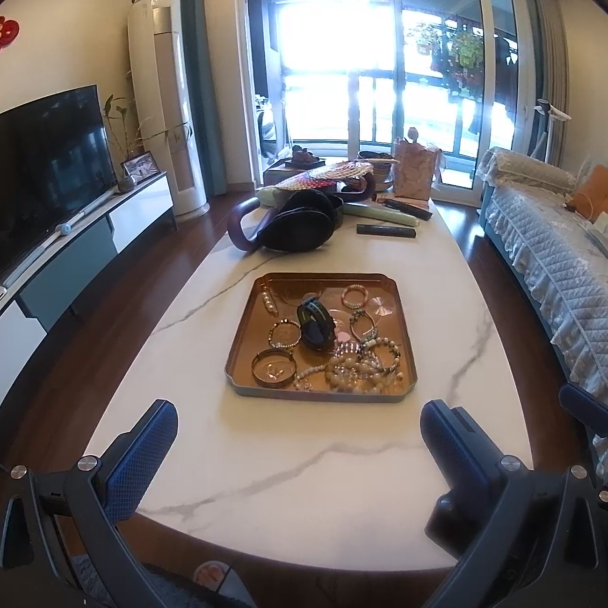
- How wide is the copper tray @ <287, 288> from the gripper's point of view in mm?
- 264 millimeters
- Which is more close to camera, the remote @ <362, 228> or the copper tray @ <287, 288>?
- The copper tray
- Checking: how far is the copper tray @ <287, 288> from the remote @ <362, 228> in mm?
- 286 millimeters
